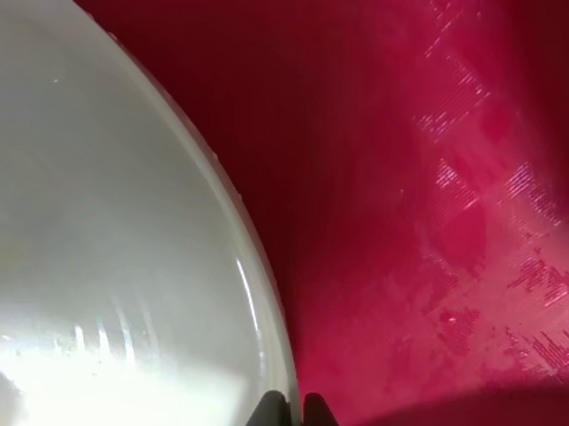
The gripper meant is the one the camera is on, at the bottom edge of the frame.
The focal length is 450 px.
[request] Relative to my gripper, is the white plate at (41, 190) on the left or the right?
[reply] Left
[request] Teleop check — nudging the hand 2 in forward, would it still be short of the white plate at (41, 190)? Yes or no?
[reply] No
